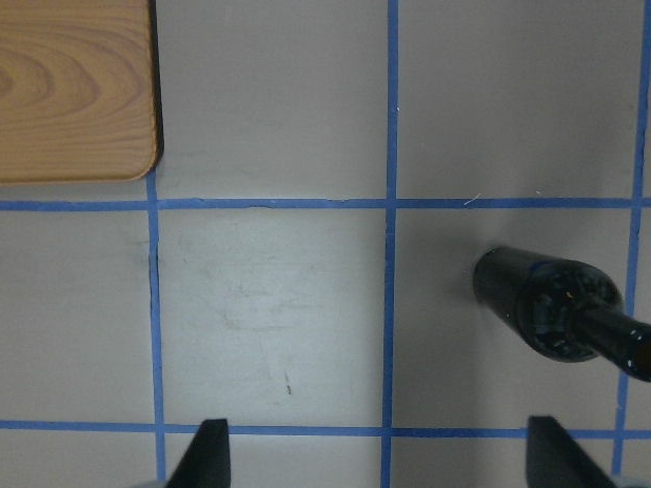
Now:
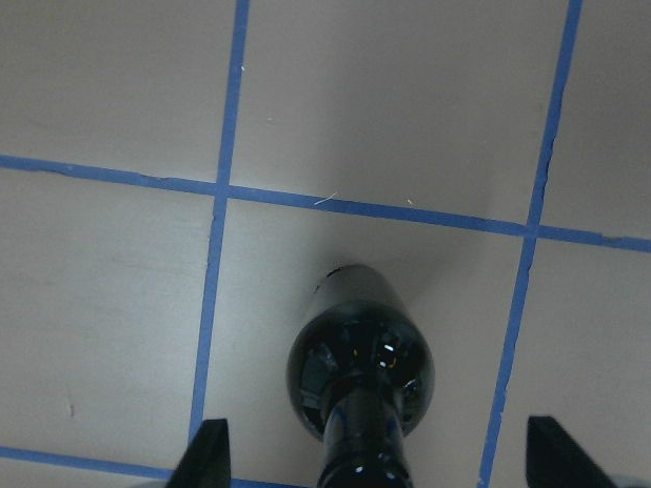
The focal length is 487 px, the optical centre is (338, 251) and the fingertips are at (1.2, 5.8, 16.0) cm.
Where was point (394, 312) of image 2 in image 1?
[580, 263]
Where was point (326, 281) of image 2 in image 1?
[483, 261]
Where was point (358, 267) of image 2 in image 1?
[505, 248]
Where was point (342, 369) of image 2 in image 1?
[559, 305]
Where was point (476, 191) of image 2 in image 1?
[589, 178]
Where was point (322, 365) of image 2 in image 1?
[546, 307]
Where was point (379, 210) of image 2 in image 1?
[515, 203]
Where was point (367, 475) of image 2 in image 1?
[645, 340]
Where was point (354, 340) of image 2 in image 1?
[565, 286]
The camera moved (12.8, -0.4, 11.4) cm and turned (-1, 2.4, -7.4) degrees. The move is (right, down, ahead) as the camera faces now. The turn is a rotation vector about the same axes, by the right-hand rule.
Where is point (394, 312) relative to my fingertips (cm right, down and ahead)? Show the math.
In image 1: (580, 263)
Lens distortion: small
Corrected for the turn = (580, 263) rotated by (1, -2.4, 7.4) degrees = (552, 284)
Disparity in x = 552 − 394 = 158 px
Pixels from centre = 552 − 338 = 214 px
Depth = (focal length × move right − pixels from centre × move ahead) ÷ disparity = (487 × 12.8 − 214 × 11.4) ÷ 158 = (6233.6 − 2439.6) ÷ 158 = 3794 ÷ 158 = 24.0 cm
Right of the camera = (x − centre x) × depth ÷ focal length = (394 − 338) × 24.0 ÷ 487 = 2.8 cm
Down from the camera = (y − centre y) × depth ÷ focal length = (312 − 251) × 24.0 ÷ 487 = 3.0 cm
From the fingertips = (right, down, depth) − fingertips = (2.8, 3.0, 24.0) − (1.2, 5.8, 16.0) = (1.6, -2.8, 8.0) cm
Between the fingers? no
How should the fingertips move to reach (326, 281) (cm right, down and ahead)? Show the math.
In image 1: (483, 261)
Lens distortion: small
Corrected for the turn = (483, 261) rotated by (1, -2.4, 7.4) degrees = (459, 270)
Disparity in x = 459 − 326 = 133 px
Pixels from centre = 459 − 338 = 121 px
Depth = (focal length × move right − pixels from centre × move ahead) ÷ disparity = (487 × 12.8 − 121 × 11.4) ÷ 133 = (6233.6 − 1379.4) ÷ 133 = 4854.2 ÷ 133 = 36.5 cm
Right of the camera = (x − centre x) × depth ÷ focal length = (326 − 338) × 36.5 ÷ 487 = -0.9 cm
Down from the camera = (y − centre y) × depth ÷ focal length = (281 − 251) × 36.5 ÷ 487 = 2.2 cm
From the fingertips = (right, down, depth) − fingertips = (-0.9, 2.2, 36.5) − (1.2, 5.8, 16.0) = (-2.1, -3.6, 20.5) cm
Between the fingers? no
